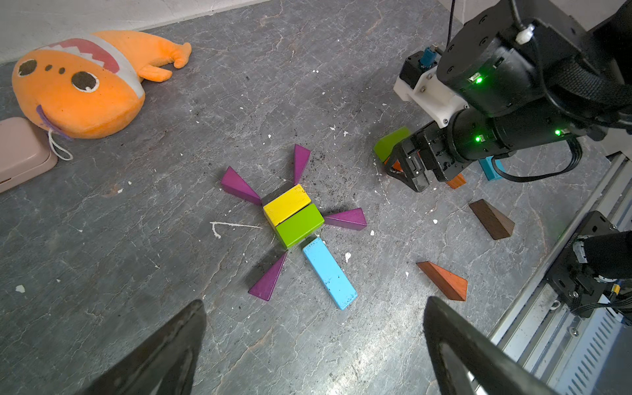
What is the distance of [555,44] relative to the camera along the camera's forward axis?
0.492 feet

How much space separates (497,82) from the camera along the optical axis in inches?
6.72

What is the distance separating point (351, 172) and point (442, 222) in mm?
165

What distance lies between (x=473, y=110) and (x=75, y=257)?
18.87 inches

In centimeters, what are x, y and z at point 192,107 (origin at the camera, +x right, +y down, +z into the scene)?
(-19.8, -12.4, 35.7)

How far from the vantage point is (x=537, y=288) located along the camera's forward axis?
1.126 ft

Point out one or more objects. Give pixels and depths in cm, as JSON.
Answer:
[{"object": "green brick", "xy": [299, 224], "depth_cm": 28.7}, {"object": "yellow brick", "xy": [286, 203], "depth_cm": 29.5}, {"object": "light-blue bar", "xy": [329, 272], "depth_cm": 28.6}]

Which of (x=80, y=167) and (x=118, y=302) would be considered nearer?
(x=118, y=302)

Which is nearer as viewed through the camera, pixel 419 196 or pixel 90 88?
pixel 90 88

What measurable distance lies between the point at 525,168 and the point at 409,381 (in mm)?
425

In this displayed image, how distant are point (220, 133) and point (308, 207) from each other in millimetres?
184

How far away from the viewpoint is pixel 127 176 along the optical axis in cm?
30.1

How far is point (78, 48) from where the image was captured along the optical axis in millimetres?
260

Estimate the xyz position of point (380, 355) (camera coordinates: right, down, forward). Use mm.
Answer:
(81, 194, 274)

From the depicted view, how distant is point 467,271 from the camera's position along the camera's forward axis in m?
0.334

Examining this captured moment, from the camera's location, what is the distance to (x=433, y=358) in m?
0.089

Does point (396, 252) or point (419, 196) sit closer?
point (396, 252)

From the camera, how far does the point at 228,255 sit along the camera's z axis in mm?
287
